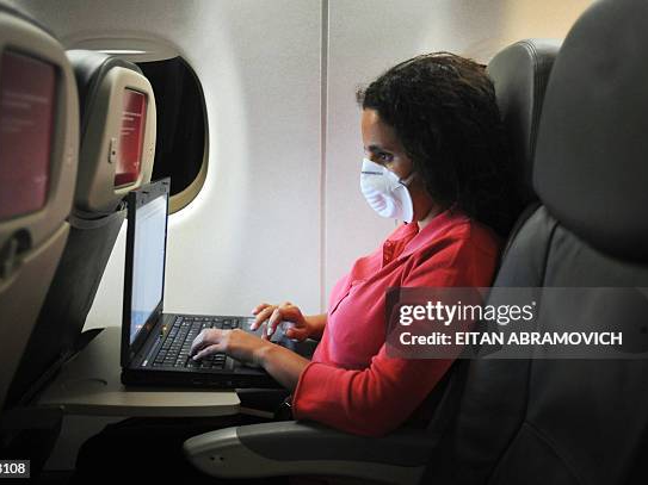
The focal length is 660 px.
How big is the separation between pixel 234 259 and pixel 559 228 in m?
1.44

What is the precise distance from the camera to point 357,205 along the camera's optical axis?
2370 millimetres

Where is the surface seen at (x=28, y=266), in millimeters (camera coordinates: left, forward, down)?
(400, 892, 32)

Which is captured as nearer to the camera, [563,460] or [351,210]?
[563,460]

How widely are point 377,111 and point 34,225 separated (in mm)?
822

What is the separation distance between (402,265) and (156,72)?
4.64 ft

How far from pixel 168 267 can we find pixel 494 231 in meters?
1.36

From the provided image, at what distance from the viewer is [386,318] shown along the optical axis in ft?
4.62

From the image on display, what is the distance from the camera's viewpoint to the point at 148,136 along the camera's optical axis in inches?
65.2

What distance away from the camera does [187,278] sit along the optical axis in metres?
2.41

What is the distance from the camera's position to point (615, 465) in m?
0.98

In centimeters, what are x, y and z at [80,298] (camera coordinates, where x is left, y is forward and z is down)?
(59, 161, 14)

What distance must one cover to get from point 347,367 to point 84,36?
147cm

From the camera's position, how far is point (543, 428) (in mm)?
1162

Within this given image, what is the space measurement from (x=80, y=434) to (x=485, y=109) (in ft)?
6.43

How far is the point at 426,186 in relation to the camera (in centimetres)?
143

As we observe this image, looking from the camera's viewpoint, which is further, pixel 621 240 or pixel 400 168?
pixel 400 168

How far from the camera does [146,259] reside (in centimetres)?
159

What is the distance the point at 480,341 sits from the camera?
4.32ft

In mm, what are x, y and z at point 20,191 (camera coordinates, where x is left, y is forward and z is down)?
(375, 817, -63)

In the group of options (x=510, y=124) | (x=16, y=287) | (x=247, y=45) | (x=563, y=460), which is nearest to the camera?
(x=16, y=287)

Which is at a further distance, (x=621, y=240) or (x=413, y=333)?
(x=413, y=333)

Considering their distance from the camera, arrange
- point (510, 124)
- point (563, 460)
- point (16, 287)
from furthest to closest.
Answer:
1. point (510, 124)
2. point (563, 460)
3. point (16, 287)
